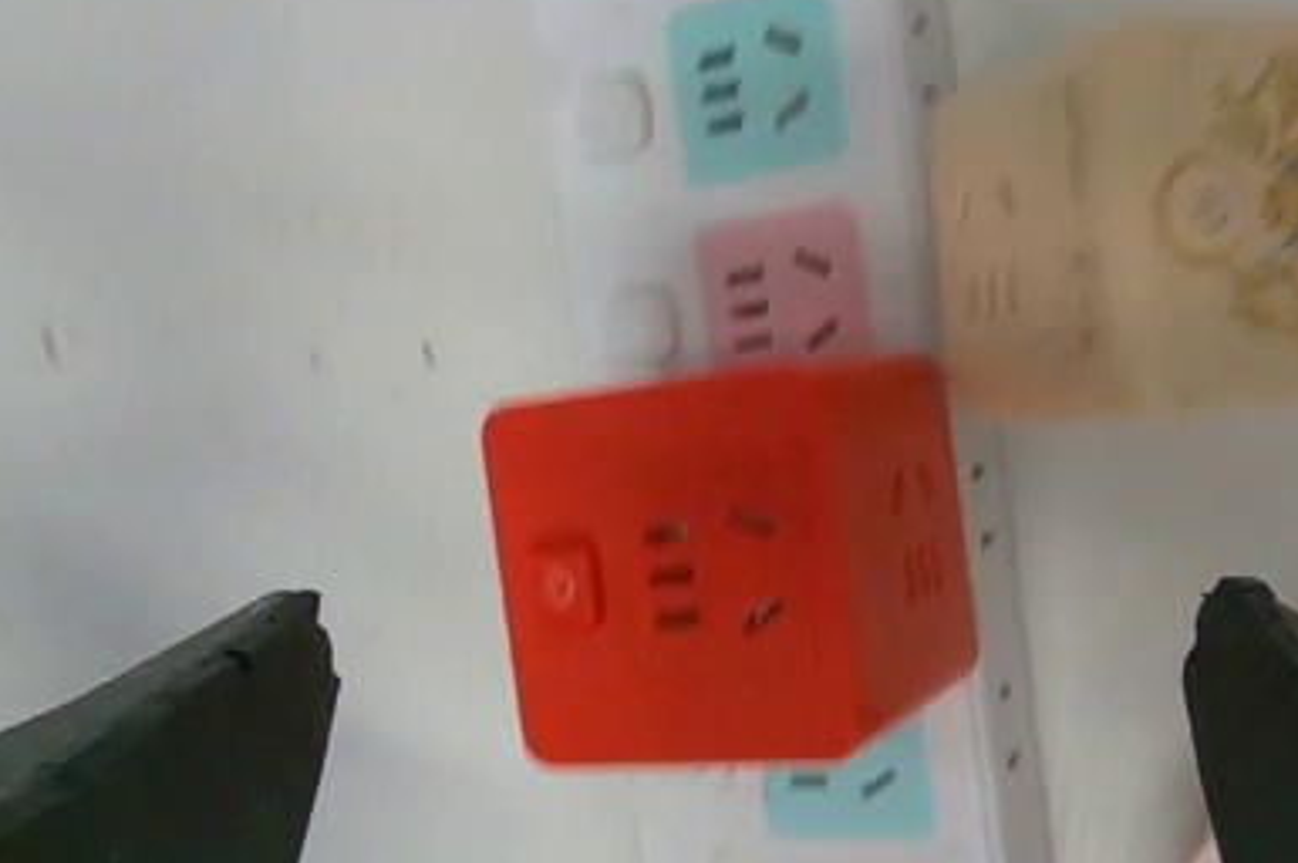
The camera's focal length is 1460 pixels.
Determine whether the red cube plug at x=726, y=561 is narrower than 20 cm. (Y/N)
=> Y
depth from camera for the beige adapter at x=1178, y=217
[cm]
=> 19.7 cm
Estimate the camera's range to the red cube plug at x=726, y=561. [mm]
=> 215 mm
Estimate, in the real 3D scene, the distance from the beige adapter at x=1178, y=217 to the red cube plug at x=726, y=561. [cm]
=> 8.0 cm
